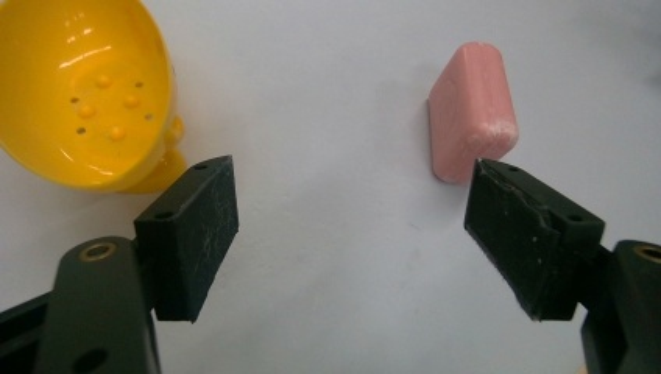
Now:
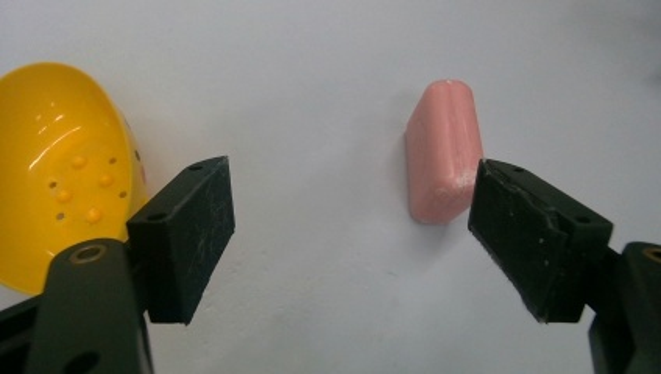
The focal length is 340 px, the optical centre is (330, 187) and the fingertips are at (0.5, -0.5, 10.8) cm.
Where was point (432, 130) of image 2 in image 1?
[465, 83]
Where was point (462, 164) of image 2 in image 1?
[495, 113]
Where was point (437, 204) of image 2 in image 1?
[466, 154]
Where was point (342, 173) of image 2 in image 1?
[365, 130]
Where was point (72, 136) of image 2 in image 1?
[98, 55]
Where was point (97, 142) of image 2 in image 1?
[124, 65]
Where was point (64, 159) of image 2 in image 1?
[89, 77]
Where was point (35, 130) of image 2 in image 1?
[63, 36]
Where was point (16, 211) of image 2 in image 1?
[35, 117]
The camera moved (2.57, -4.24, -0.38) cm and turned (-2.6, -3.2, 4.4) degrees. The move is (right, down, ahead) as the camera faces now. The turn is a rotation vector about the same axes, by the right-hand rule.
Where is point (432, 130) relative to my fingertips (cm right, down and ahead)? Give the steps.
Match in image 1: (465, 83)
Lens distortion: small
Corrected for the turn = (465, 83) rotated by (2.6, 3.2, -4.4) degrees = (480, 52)
Disparity in y = 52 − 130 = -78 px
Pixels from centre = 52 − 187 = -135 px
Depth = (focal length × move down − pixels from centre × move ahead) / disparity = (340 × (-4.24) − (-135) × (-0.38)) / (-78) = (-1441.6 − 51.3) / (-78) = -1492.9 / (-78) = 19.1 cm
Right of the camera = (x − centre x) × depth / focal length = (432 − 330) × 19.1 / 340 = 5.7 cm
Down from the camera = (y − centre y) × depth / focal length = (130 − 187) × 19.1 / 340 = -3.2 cm
Offset = (right, down, depth) − fingertips = (5.7, -3.2, 19.1) − (0.5, -0.5, 10.8) = (5.2, -2.7, 8.3) cm
Between the fingers? no
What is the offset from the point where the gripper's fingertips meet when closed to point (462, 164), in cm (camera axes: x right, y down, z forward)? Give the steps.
Match in image 1: (495, 113)
Lens distortion: small
Corrected for the turn = (495, 113) rotated by (2.6, 3.2, -4.4) degrees = (514, 80)
Disparity in y = 80 − 164 = -84 px
Pixels from centre = 80 − 187 = -107 px
Depth = (focal length × move down − pixels from centre × move ahead) / disparity = (340 × (-4.24) − (-107) × (-0.38)) / (-84) = (-1441.6 − 40.66) / (-84) = -1482.26 / (-84) = 17.6 cm
Right of the camera = (x − centre x) × depth / focal length = (462 − 330) × 17.6 / 340 = 6.8 cm
Down from the camera = (y − centre y) × depth / focal length = (164 − 187) × 17.6 / 340 = -1.2 cm
Offset = (right, down, depth) − fingertips = (6.8, -1.2, 17.6) − (0.5, -0.5, 10.8) = (6.3, -0.7, 6.8) cm
Between the fingers? no
